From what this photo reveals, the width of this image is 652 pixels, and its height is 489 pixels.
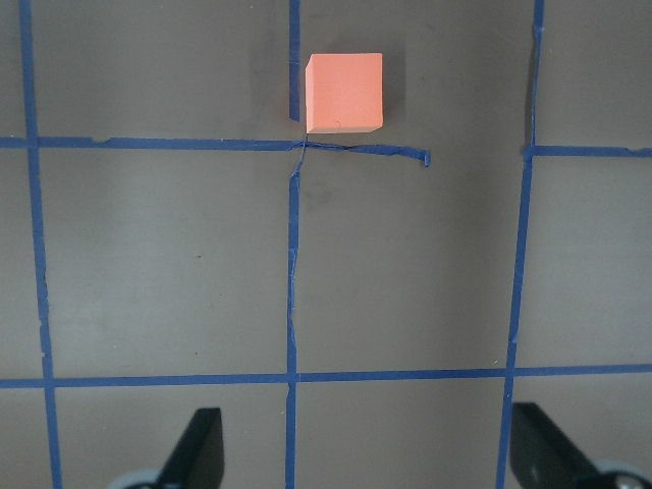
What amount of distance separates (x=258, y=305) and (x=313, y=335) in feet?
0.214

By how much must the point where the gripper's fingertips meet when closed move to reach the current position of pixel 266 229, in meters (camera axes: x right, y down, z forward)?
(-0.073, -0.072, 0.310)

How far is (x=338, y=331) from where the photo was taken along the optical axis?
0.492 metres

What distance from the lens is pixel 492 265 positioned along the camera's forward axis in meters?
0.494

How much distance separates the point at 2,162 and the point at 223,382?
298 mm

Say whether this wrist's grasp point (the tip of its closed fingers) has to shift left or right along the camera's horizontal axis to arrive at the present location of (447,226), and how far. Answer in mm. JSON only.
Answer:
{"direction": "right", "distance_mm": 110}

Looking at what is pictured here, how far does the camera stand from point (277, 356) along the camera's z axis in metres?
0.491

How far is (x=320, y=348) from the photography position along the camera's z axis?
19.41 inches

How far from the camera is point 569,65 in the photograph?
470 mm

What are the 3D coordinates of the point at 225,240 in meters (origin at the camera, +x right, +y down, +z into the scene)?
(-0.101, -0.004, 0.469)

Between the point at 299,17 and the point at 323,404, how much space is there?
0.387m

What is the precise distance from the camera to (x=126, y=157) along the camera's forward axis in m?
0.449

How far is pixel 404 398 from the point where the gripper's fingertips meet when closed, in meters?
0.370

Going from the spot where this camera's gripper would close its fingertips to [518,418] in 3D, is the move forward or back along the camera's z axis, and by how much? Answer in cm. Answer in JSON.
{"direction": "back", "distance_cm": 2.1}

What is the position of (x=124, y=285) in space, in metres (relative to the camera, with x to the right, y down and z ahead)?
(-0.201, 0.041, 0.468)

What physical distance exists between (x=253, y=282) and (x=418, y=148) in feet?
0.697

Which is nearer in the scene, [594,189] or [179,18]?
[179,18]

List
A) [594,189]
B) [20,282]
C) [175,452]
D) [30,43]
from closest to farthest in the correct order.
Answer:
[175,452], [30,43], [20,282], [594,189]

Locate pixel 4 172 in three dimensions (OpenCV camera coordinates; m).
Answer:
(-0.304, -0.068, 0.443)

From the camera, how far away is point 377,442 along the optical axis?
1.678 ft

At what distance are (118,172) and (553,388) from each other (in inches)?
19.91

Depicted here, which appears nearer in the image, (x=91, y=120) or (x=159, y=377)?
(x=91, y=120)

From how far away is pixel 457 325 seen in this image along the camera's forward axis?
0.501 meters

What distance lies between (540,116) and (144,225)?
40.7 cm

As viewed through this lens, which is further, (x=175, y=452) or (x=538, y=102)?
(x=538, y=102)

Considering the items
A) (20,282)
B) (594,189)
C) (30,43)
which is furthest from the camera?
(594,189)

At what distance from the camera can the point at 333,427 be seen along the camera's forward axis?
19.88 inches
